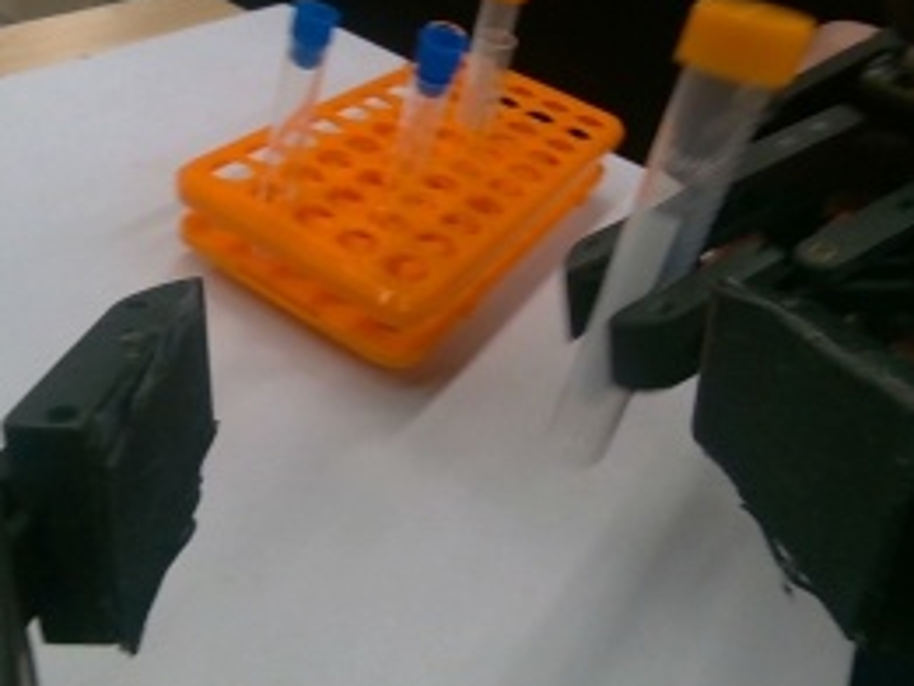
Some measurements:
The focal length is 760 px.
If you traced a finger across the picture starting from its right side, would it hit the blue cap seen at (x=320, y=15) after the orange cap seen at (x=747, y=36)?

Yes

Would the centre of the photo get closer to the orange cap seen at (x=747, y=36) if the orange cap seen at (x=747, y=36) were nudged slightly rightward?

No

